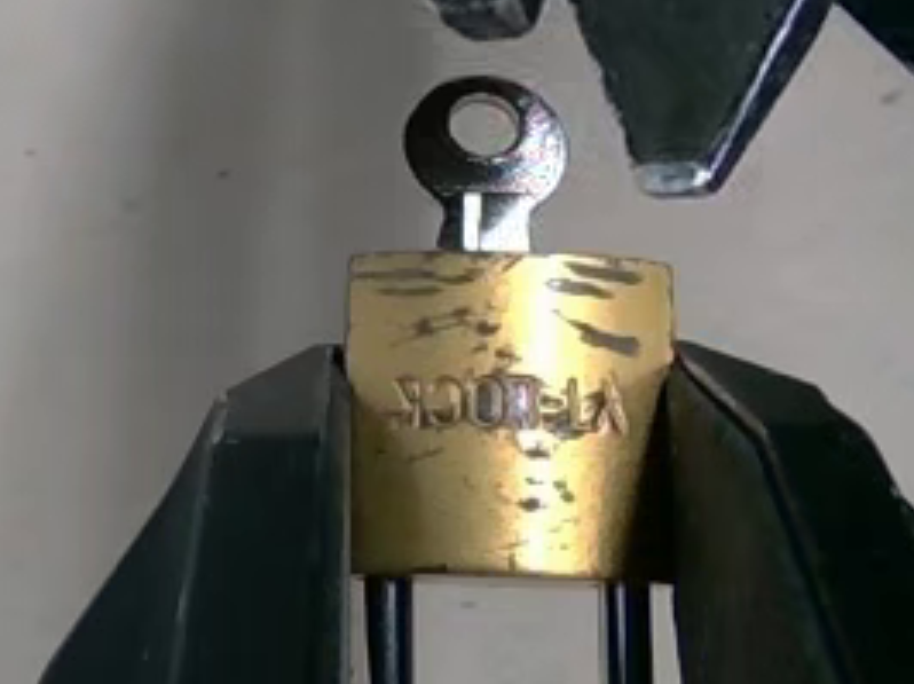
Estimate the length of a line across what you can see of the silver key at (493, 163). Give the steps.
Real size ≈ 1.1 cm
Edge pixels: (410, 163), (565, 163)
Apparent size = 565 - 410 = 155 px
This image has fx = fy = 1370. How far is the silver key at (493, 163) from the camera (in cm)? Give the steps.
Distance = focal length * real size / apparent size = 1370 * 1.1 / 155 = 9.7 cm
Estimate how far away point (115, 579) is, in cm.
7.3
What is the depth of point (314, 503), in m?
0.077
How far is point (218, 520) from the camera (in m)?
0.075
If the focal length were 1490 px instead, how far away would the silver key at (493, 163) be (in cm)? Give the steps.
Distance = focal length * real size / apparent size = 1490 * 1.1 / 155 = 10.6 cm
